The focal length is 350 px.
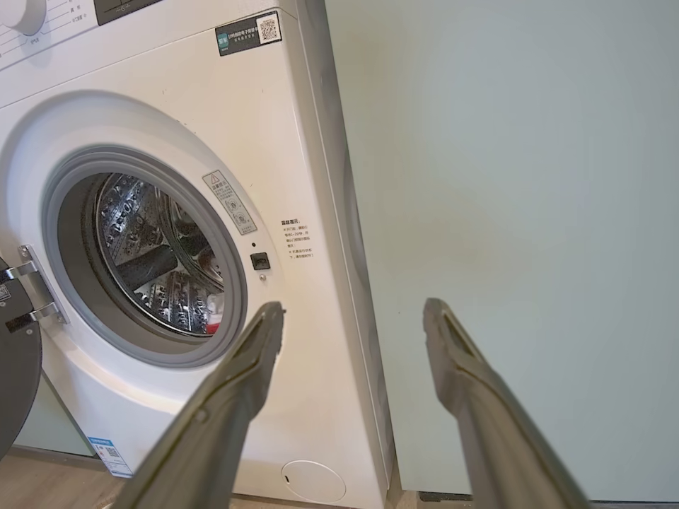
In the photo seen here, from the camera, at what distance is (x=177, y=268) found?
829mm

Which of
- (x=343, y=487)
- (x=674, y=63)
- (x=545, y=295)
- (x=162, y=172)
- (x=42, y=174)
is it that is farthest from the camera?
(x=343, y=487)

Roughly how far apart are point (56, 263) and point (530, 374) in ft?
2.27

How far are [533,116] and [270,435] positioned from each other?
0.56 meters

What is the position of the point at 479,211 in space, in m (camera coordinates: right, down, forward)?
(0.145, -0.044, 0.347)

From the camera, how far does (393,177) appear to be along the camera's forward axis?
1.159 feet

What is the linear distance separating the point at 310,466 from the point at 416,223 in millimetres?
439

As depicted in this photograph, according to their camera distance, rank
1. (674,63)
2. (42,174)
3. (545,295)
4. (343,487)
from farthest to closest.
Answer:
(343,487), (42,174), (545,295), (674,63)

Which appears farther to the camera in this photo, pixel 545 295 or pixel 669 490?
pixel 669 490

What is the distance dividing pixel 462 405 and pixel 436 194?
29.9 cm

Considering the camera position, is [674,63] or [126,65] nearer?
[674,63]

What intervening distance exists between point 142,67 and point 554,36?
40.7cm

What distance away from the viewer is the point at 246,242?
17.21 inches

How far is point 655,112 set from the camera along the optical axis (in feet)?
0.93

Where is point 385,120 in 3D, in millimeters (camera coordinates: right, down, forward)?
(47, -132, 335)

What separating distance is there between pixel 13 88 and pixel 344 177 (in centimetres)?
42.9

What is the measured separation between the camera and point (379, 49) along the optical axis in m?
0.32

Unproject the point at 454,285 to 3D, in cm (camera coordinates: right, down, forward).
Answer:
(13.1, 3.6, 38.2)

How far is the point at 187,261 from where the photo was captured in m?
0.86

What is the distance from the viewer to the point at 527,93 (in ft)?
0.99

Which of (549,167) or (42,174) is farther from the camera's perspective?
(42,174)

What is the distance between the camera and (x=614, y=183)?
0.31 m

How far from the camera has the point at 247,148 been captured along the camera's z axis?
14.53 inches
